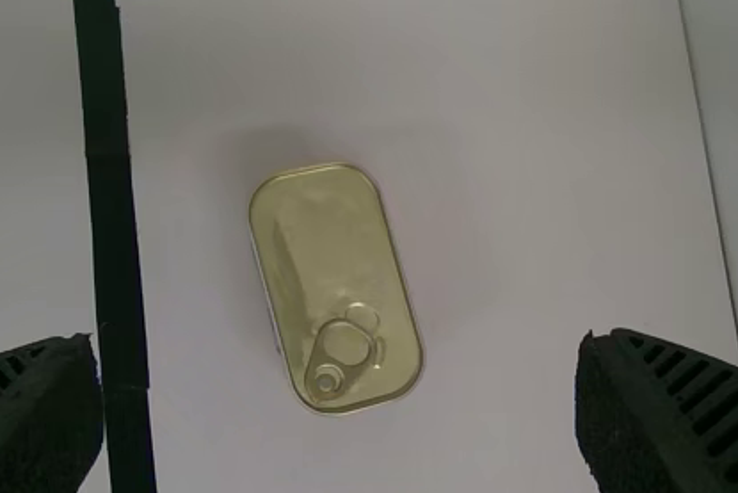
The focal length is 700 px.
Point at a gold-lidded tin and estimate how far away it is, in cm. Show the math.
Pixel: (319, 223)
Edges: (302, 167), (366, 406)
Size in the image = √((366 − 302)² + (406 − 167)²) = 247 px
Real size ≈ 10.0 cm
Depth = focal length × real size / size in the image = 700 × 10.0 / 247 = 28.3 cm
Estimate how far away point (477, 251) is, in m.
0.35
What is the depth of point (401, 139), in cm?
34.6
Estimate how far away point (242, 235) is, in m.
0.32
